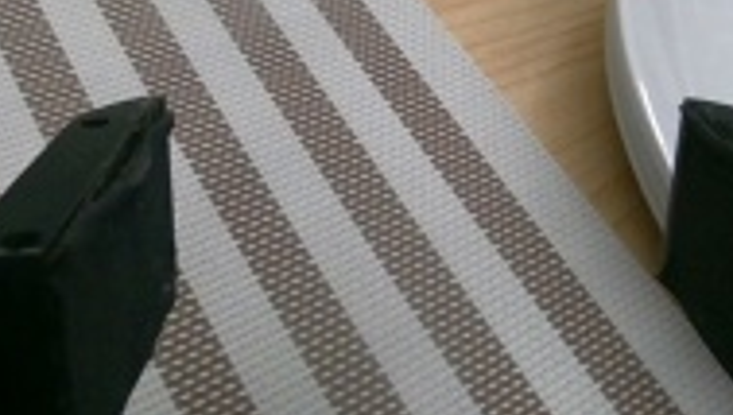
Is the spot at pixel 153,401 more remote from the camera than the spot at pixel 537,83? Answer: no
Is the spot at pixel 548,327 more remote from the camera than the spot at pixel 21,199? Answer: yes
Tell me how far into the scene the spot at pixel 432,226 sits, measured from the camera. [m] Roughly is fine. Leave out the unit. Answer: 0.17
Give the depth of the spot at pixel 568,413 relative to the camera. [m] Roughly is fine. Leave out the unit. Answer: 0.16
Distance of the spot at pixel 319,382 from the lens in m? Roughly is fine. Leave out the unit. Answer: 0.15
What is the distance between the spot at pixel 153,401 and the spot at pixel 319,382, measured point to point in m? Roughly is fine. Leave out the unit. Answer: 0.03
